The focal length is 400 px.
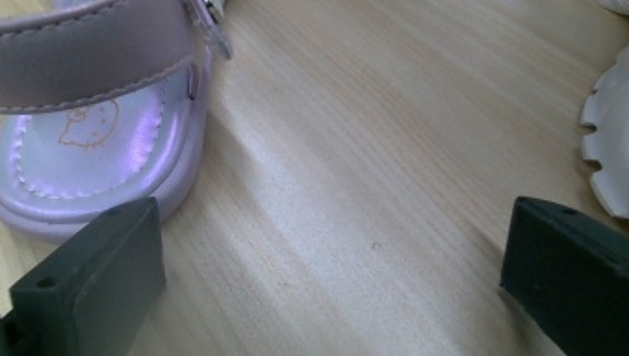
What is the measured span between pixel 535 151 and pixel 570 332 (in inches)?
2.56

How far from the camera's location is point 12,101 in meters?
0.07

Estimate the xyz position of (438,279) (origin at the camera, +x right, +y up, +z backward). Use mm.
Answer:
(31, -25, -101)

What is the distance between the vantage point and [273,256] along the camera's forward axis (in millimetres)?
103

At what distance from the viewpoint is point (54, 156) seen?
9.8 centimetres

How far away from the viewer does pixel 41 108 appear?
2.70 inches

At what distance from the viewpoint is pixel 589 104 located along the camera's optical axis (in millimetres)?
127

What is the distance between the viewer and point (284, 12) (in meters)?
0.15

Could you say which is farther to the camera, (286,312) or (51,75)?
(286,312)

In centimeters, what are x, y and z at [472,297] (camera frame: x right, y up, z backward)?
(3.8, -2.9, -9.9)

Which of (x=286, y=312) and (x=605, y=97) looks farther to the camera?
(x=605, y=97)

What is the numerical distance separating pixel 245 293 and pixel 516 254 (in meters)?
0.06

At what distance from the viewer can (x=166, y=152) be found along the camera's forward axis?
0.10m

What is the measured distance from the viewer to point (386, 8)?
0.15 metres

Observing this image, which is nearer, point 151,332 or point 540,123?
point 151,332

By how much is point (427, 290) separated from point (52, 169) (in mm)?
98

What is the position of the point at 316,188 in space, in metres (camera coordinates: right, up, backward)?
(0.000, -0.003, -0.113)

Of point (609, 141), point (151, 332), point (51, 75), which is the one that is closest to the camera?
point (51, 75)

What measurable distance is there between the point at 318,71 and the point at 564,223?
87mm

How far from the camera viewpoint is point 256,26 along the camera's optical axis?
5.71 inches

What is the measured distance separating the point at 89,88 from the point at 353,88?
8.3cm

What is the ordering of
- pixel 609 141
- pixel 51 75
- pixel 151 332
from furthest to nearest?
pixel 609 141 > pixel 151 332 > pixel 51 75

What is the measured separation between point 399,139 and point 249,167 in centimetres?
4.5
